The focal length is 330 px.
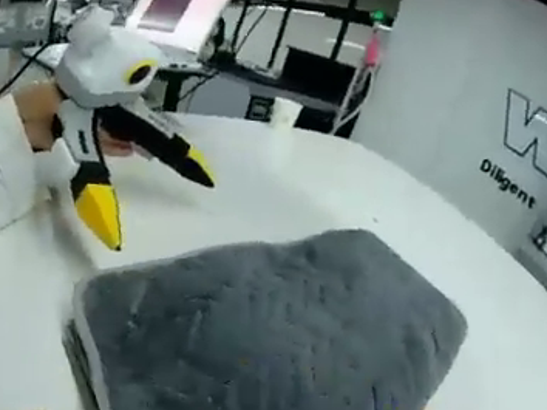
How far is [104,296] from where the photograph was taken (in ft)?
0.574

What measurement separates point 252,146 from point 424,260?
0.379 m

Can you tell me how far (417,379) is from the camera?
20.4cm

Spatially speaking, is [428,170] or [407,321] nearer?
[407,321]

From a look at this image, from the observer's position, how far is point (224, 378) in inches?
5.99

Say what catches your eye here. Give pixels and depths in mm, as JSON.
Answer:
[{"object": "towel", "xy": [268, 367], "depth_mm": 169}]

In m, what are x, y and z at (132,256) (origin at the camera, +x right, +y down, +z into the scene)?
(-0.117, 0.040, 0.253)

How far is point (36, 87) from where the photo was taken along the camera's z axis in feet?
0.763

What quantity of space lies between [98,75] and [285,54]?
177.44 inches

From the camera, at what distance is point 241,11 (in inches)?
186.60

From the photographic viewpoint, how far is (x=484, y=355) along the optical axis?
0.310 m

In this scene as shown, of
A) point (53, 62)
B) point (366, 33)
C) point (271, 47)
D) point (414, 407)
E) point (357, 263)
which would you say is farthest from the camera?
point (271, 47)

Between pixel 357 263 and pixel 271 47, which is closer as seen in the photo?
pixel 357 263

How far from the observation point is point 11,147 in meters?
0.222

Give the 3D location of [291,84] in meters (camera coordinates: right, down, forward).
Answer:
(0.191, -1.096, 2.835)

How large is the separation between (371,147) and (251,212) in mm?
2609

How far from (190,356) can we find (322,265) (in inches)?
6.37

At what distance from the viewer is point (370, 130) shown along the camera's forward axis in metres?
2.761
